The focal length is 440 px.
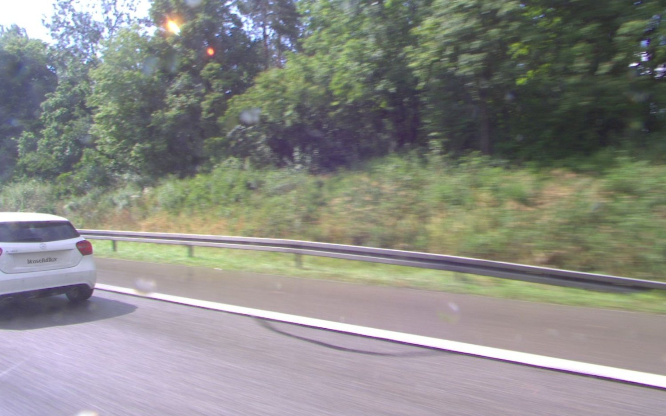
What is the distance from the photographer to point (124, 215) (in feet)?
68.0

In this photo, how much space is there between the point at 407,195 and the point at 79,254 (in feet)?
29.9

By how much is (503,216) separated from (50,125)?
35.1 meters

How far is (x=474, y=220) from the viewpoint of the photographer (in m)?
11.5

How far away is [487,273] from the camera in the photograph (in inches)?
308

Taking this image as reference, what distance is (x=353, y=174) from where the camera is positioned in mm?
16115

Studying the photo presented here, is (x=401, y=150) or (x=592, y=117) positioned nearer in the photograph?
(x=592, y=117)

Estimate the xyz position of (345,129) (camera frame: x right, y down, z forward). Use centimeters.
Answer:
(55, -327, 1872)

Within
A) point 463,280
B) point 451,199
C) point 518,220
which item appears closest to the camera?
point 463,280

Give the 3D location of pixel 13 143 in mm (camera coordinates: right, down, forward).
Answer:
(-25794, -5022, 36652)

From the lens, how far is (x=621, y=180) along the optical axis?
1010cm

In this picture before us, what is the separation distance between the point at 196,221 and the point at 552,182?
13.5 metres

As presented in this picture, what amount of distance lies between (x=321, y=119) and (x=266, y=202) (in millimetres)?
4704

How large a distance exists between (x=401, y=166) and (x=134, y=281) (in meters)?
9.05

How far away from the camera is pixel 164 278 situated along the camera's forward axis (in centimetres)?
962

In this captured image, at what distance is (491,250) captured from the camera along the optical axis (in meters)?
10.6

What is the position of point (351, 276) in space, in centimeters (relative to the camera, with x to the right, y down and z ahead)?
(41, 141, 927)

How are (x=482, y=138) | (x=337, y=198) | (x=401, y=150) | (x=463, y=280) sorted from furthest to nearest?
(x=401, y=150) > (x=482, y=138) > (x=337, y=198) > (x=463, y=280)

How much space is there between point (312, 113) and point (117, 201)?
11.3 meters

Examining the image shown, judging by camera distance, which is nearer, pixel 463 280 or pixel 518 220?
pixel 463 280

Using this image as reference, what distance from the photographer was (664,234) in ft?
28.7

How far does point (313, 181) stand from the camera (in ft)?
56.3

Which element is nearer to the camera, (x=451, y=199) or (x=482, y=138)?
(x=451, y=199)
